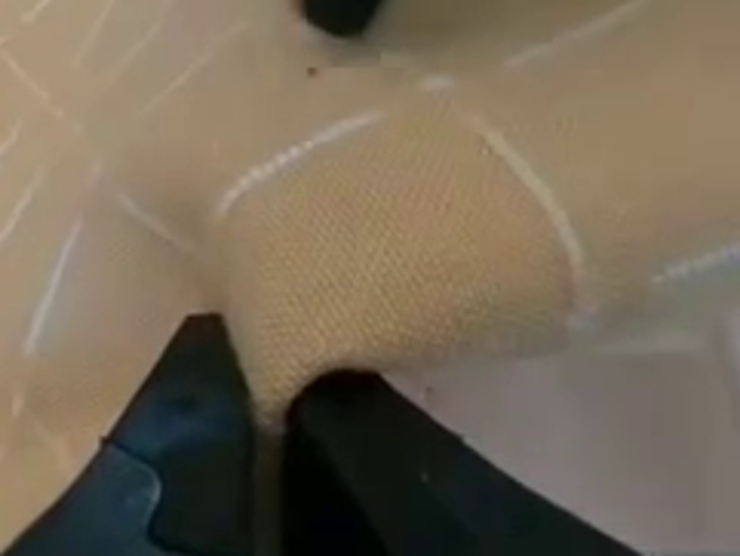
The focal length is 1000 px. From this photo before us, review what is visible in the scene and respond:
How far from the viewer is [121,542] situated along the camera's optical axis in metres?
0.06

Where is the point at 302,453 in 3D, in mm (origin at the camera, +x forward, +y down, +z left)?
(82, 14, 6)

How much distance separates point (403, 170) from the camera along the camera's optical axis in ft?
0.34

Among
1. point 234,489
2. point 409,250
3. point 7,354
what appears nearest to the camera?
point 234,489

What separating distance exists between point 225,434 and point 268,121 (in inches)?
1.71

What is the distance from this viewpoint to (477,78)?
0.11 metres

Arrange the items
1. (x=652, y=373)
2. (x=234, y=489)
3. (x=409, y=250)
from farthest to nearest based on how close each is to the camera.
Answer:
(x=652, y=373)
(x=409, y=250)
(x=234, y=489)

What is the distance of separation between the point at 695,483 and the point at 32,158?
0.555 feet

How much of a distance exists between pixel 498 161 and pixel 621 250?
1.4cm

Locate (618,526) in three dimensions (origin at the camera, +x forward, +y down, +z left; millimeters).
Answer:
(242, 55, -53)

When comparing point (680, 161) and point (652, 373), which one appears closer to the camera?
point (680, 161)

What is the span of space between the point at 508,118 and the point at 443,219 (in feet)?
0.05

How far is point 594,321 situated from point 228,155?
0.04 meters

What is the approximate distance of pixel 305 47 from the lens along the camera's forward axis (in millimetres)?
115

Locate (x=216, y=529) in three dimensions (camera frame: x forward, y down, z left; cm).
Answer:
(6.2, 1.6, 1.0)

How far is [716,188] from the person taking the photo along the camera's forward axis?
0.11 m

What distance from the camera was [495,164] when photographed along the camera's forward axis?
10.3cm

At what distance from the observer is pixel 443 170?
0.10 m

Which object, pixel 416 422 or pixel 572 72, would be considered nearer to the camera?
pixel 416 422

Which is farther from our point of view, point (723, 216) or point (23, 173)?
point (23, 173)

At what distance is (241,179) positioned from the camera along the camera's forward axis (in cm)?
10.2

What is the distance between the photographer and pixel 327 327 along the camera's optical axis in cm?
9.3

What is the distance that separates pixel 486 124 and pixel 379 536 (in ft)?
0.17
